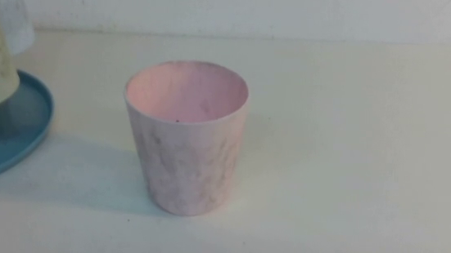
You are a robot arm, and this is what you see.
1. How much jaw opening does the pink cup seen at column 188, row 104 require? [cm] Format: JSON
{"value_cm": 7.0}
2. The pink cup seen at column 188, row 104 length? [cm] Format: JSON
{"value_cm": 11.0}
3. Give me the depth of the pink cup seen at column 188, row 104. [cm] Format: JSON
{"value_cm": 36.9}
